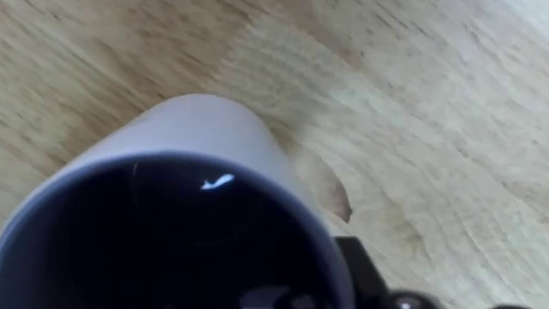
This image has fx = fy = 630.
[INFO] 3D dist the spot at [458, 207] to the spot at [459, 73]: 5.5 centimeters
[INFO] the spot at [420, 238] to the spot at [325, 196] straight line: 4.5 centimeters
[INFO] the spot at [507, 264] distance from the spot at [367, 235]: 6.1 centimeters
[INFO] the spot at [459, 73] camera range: 25.9 centimeters
